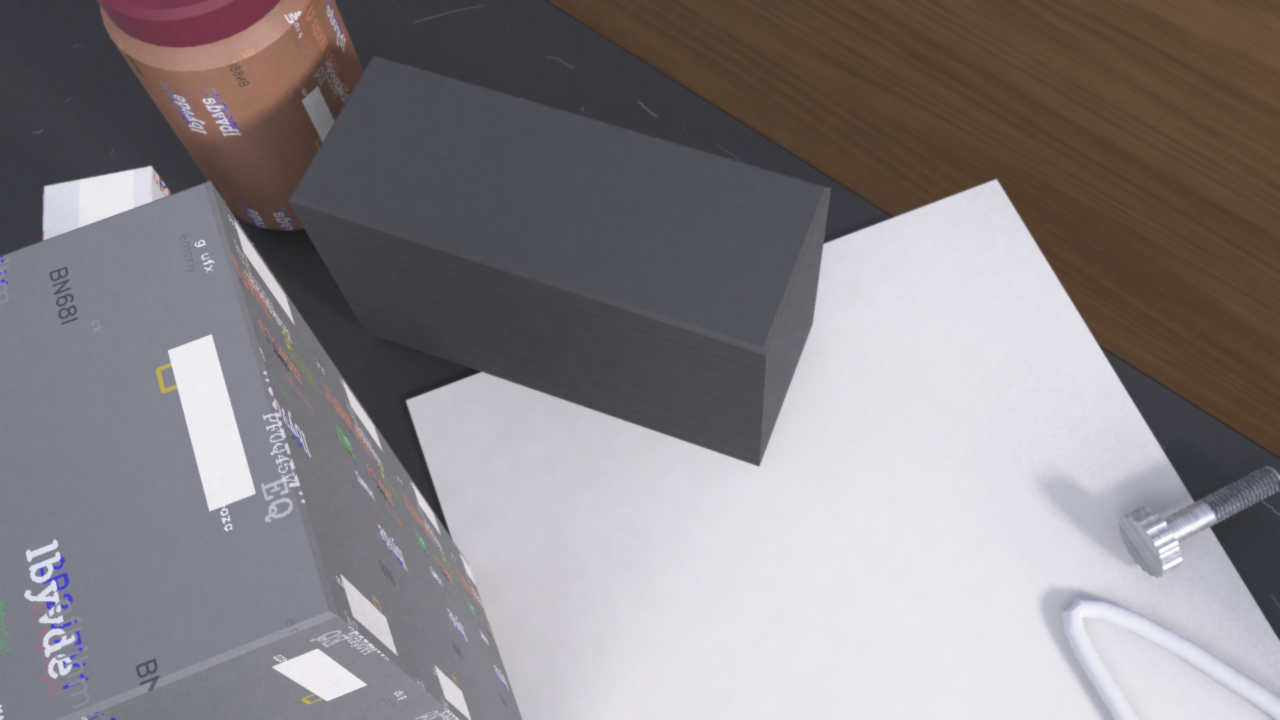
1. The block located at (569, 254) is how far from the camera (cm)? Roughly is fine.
32 cm
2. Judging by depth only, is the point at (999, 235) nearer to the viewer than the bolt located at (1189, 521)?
no
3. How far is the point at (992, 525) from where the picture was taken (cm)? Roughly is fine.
37 cm
